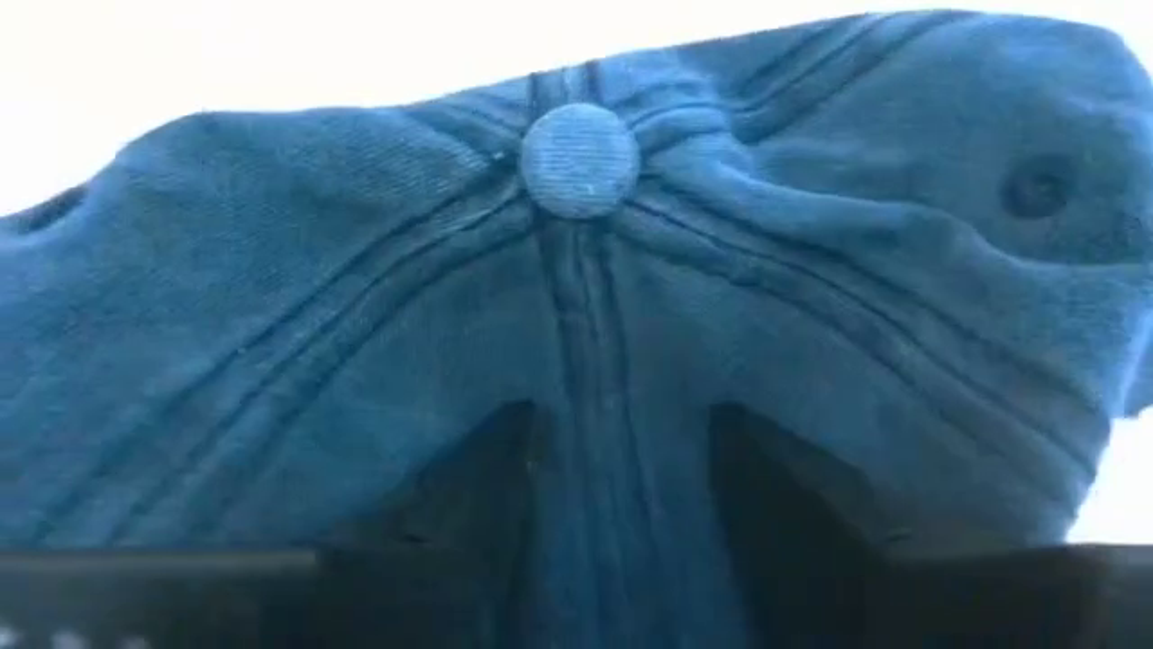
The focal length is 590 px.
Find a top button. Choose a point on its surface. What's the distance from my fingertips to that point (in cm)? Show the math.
Where the fingertips would meet: pixel (632, 426), depth ≈ 10.9 cm
Top button: pixel (581, 150), depth ≈ 10.3 cm
Ahead = object depth - fingertip depth = 10.3 - 10.9 = -0.6 cm
Right of the fingertips ≈ -1.0 cm
Down from the fingertips ≈ -4.9 cm
Total distance = sqrt(ahead^2 + right^2 + down^2) = sqrt((-0.6)^2 + (-1.0)^2 + (-4.9)^2) = 5.0 cm
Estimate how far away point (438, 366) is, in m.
0.10
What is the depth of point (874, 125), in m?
0.10
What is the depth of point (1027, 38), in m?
0.10
